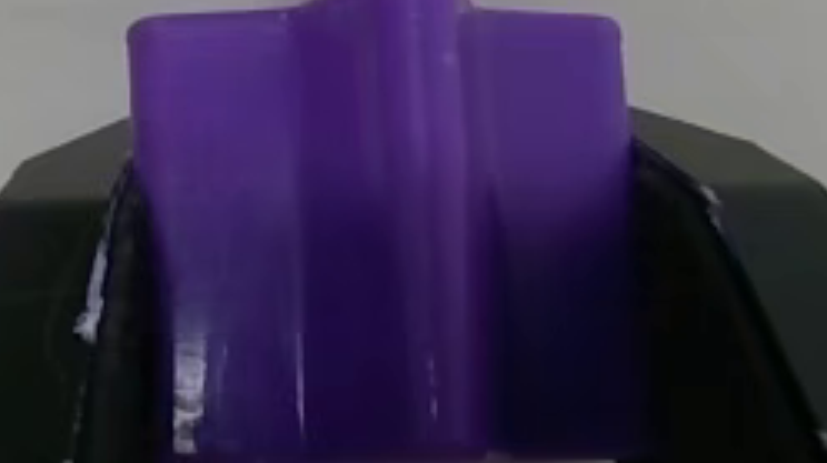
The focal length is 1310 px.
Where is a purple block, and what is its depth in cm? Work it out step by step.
Pixel: (385, 168)
Opposite edges: (150, 222), (627, 200)
Apparent size = √((627 − 150)² + (222 − 200)²) = 478 px
Real size ≈ 2.9 cm
Distance = focal length × real size / apparent size = 1310 × 2.9 / 478 = 7.9 cm
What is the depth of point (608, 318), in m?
0.079
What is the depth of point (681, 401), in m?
0.073
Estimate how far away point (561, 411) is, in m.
0.077
